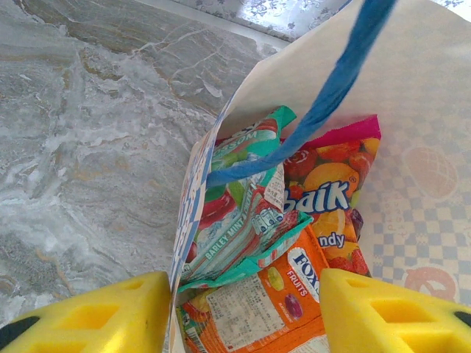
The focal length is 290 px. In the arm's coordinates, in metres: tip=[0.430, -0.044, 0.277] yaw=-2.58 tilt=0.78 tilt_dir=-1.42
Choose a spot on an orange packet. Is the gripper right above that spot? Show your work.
Orange packet: pixel (267, 312)
Going straight down, the gripper lands at: (159, 261)
Gap right in the image: about 0.069 m
Gap up in the image: about -0.034 m
Image right, in the arm's axes = (cos(yaw), sin(yaw)) = (cos(-2.58), sin(-2.58)) = (-0.846, -0.533)
Image up, in the arm's axes = (-sin(yaw), cos(yaw)) = (0.533, -0.846)
Move = gap right * image right + gap up * image up = 0.069 * (-0.846, -0.533) + (-0.034) * (0.533, -0.846) = (-0.076, -0.008) m
Goal = tip + move = (0.430, -0.044) + (-0.076, -0.008) = (0.354, -0.052) m
Length of the move = sqrt((-0.076)^2 + (-0.008)^2) = 0.076 m
Lined up (within 0.02 m)? 0.076 >= 0.02, so no
